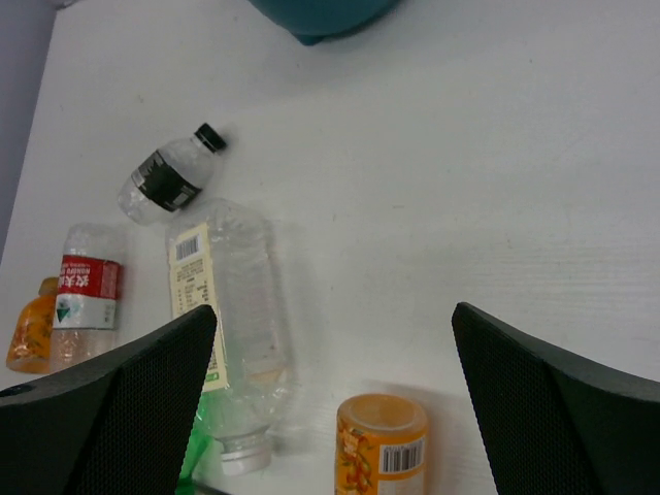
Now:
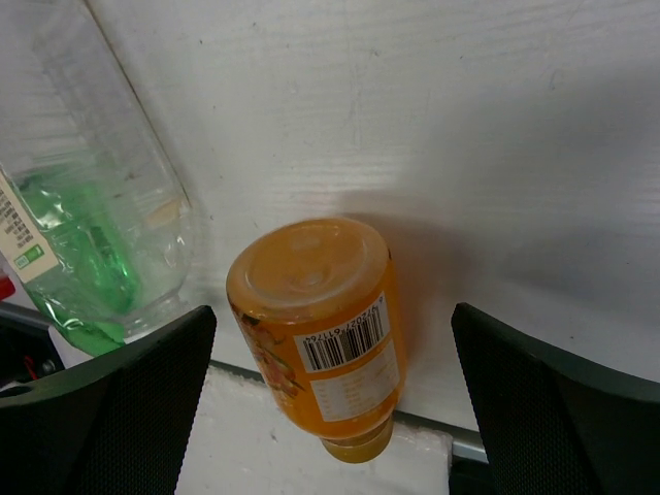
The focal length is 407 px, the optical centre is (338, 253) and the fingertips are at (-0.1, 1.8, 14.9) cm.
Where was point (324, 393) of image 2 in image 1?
[383, 492]
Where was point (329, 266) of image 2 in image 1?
[399, 417]
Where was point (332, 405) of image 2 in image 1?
out of view
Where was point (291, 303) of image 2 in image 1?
[382, 429]
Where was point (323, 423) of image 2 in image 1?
out of view
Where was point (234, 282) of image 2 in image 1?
[346, 413]
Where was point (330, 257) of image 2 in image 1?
[398, 413]
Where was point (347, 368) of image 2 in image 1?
[400, 476]
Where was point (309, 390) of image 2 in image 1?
[375, 487]
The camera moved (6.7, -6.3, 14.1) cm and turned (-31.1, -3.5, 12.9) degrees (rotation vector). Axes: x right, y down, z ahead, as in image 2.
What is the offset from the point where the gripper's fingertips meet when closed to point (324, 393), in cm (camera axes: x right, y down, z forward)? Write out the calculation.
In image 1: (383, 492)
Lens distortion: small
Corrected for the turn = (383, 492) rotated by (31.1, 3.5, -12.9) degrees = (424, 235)
Disparity in y = 235 - 393 = -158 px
Pixels from centre = 235 - 253 = -18 px
Depth = (focal length * move down - pixels from centre * move ahead) / disparity = (407 * (-6.3) - (-18) * 14.1) / (-158) = (-2564.1 - (-253.8)) / (-158) = -2310.3 / (-158) = 14.6 cm
Right of the camera = (x - centre x) * depth / focal length = (324 - 338) * 14.6 / 407 = -0.5 cm
Down from the camera = (y - centre y) * depth / focal length = (393 - 253) * 14.6 / 407 = 5.0 cm
Offset = (right, down, depth) - fingertips = (-0.5, 5.0, 14.6) - (-0.1, 1.8, 14.9) = (-0.4, 3.2, -0.3) cm
Between the fingers? no
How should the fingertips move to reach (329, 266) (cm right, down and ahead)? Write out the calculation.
In image 1: (399, 417)
Lens distortion: small
Corrected for the turn = (399, 417) rotated by (31.1, 3.5, -12.9) degrees = (430, 170)
Disparity in x = 430 - 329 = 101 px
Pixels from centre = 430 - 338 = 92 px
Depth = (focal length * move right - pixels from centre * move ahead) / disparity = (407 * 6.7 - 92 * 14.1) / 101 = (2726.9 - 1297.2) / 101 = 1429.7 / 101 = 14.2 cm
Right of the camera = (x - centre x) * depth / focal length = (329 - 338) * 14.2 / 407 = -0.3 cm
Down from the camera = (y - centre y) * depth / focal length = (266 - 253) * 14.2 / 407 = 0.5 cm
Offset = (right, down, depth) - fingertips = (-0.3, 0.5, 14.2) - (-0.1, 1.8, 14.9) = (-0.2, -1.3, -0.7) cm
Between the fingers? maybe
